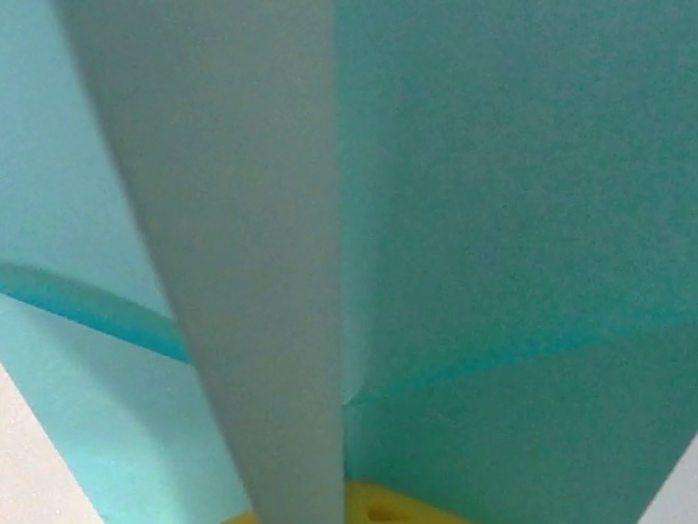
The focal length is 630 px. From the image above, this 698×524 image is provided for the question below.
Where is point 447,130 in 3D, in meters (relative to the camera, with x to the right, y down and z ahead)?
(0.013, -0.017, 0.086)

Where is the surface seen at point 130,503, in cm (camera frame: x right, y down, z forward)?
(-4.0, 4.4, 11.1)

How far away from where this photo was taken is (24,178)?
0.313 feet

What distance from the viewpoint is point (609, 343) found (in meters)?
0.090

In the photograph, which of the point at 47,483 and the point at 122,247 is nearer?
the point at 122,247

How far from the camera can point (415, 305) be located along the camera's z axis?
91 millimetres

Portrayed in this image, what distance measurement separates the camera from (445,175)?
8.7 cm

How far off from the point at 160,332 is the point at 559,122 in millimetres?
64

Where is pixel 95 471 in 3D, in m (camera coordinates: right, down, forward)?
(-0.046, 0.038, 0.110)

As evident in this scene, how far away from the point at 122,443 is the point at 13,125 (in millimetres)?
54

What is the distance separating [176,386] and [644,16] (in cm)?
8.3

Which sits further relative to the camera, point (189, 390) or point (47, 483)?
point (47, 483)

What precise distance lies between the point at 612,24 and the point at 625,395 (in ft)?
0.167

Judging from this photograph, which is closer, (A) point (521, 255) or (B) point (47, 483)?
(A) point (521, 255)

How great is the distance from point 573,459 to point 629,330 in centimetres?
2.1

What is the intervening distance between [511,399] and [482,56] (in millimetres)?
48

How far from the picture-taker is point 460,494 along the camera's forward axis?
3.71 inches

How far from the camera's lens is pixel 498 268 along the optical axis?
0.293ft

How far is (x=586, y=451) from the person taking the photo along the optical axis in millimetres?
94

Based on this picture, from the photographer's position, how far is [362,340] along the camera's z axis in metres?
0.092

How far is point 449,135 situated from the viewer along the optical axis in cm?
8.6
